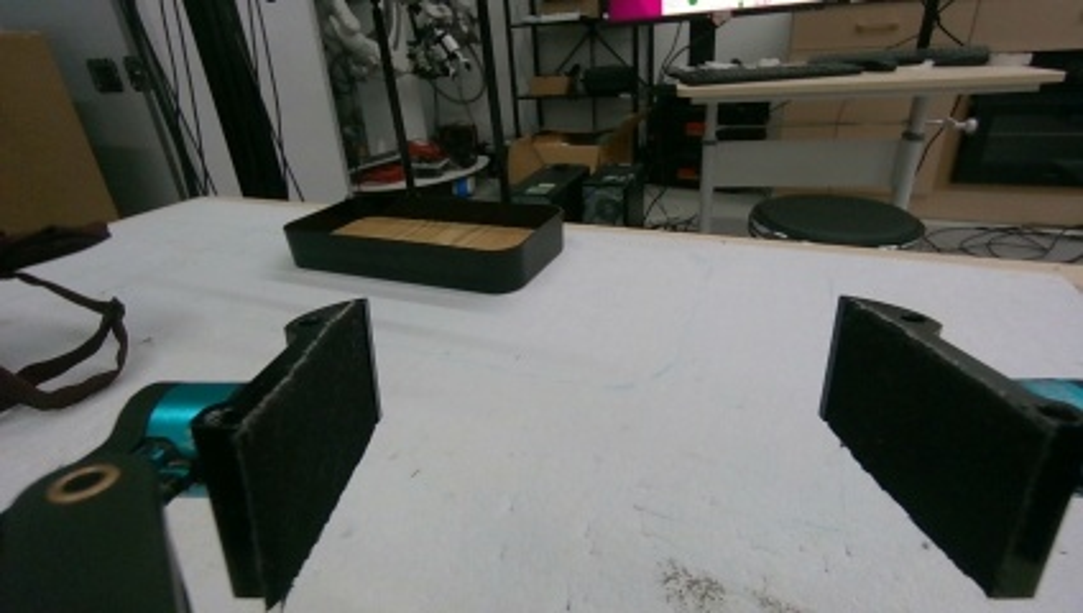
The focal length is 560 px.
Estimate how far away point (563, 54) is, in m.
2.933
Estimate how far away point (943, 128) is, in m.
2.062
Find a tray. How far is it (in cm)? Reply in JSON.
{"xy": [438, 249], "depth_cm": 35.7}
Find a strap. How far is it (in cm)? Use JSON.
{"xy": [31, 376], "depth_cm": 28.4}
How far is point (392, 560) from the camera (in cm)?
17.9
